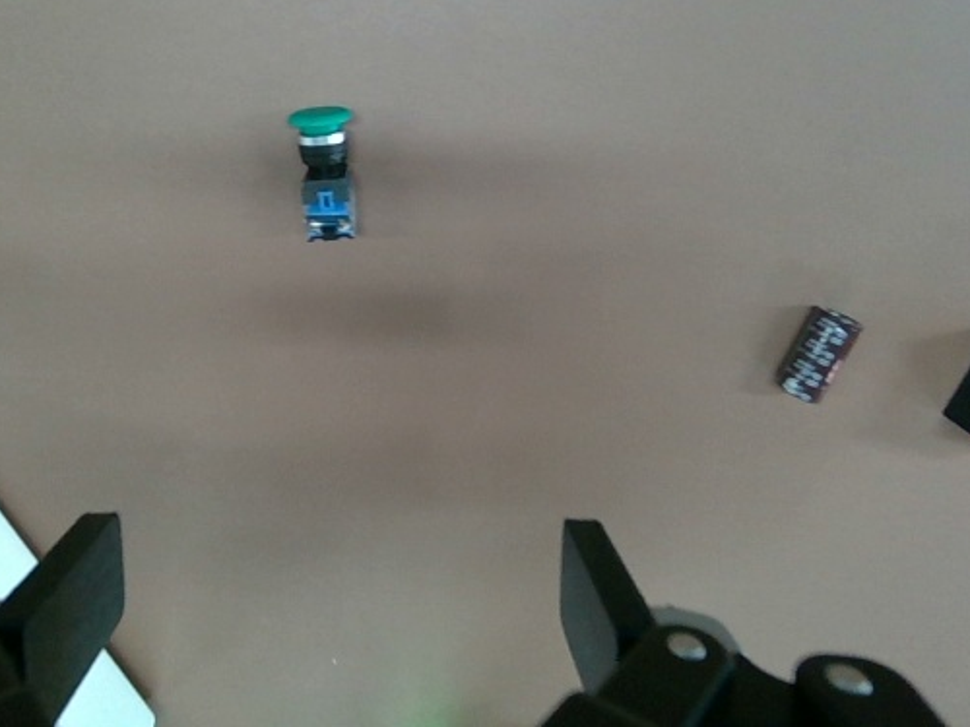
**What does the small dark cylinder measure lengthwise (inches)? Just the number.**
2.5

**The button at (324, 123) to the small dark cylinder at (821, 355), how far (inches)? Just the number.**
14.3

